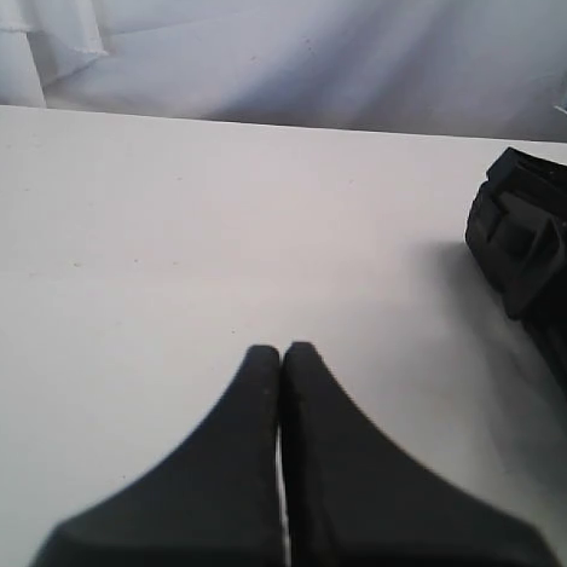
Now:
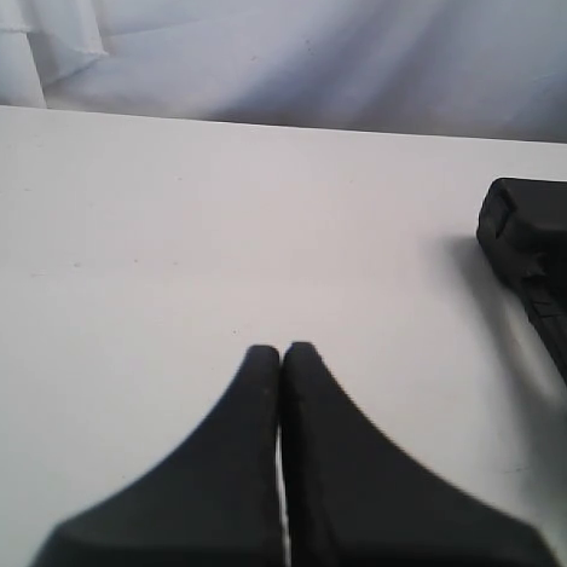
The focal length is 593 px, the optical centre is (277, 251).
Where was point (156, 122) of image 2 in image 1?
[155, 122]
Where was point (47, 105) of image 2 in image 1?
[47, 105]
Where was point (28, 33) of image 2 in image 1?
[27, 32]
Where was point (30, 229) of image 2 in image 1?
[29, 230]
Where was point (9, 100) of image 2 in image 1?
[8, 100]
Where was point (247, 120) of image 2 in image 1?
[246, 119]
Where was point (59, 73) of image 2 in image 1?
[59, 72]
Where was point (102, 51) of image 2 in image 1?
[102, 50]
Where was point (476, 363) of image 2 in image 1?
[473, 366]
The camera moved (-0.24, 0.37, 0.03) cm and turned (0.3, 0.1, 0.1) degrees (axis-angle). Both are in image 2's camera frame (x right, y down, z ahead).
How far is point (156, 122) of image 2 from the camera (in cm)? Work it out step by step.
Match in image 1: (155, 122)
Lens distortion: small
Without the rotation = (155, 122) rotated by (-0.3, -0.1, -0.1) degrees = (154, 125)
Disparity in y = 125 - 122 = 3 px, too small to triangulate
Depth: about 67.4 cm
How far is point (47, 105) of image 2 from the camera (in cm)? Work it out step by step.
Match in image 1: (47, 105)
Lens distortion: small
Without the rotation = (47, 105) rotated by (-0.3, -0.1, -0.1) degrees = (46, 109)
Disparity in y = 109 - 105 = 4 px, too small to triangulate
Depth: about 86.9 cm
